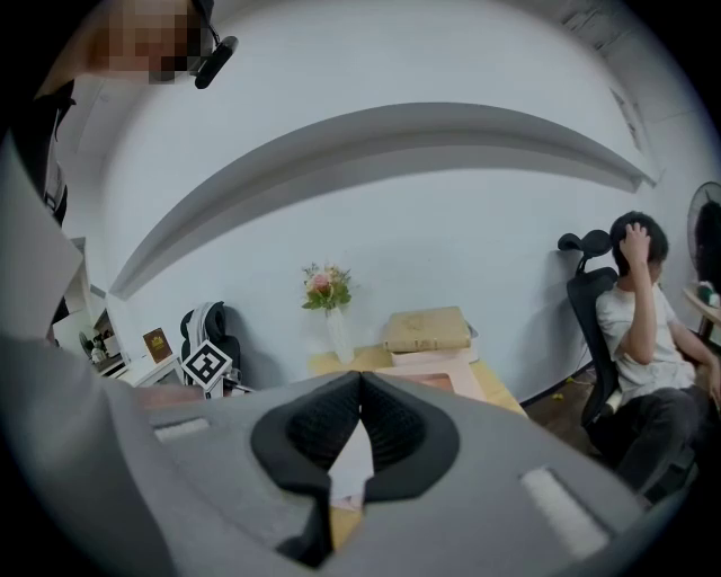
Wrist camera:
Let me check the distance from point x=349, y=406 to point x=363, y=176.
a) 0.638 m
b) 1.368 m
a
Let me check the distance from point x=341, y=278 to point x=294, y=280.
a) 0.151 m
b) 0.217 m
b
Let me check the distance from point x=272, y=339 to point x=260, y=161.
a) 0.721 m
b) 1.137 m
a
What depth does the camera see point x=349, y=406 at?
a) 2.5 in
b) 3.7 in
b
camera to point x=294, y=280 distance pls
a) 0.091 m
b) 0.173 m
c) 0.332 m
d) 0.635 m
d
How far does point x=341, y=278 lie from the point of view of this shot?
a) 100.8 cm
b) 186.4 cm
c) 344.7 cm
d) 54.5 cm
d
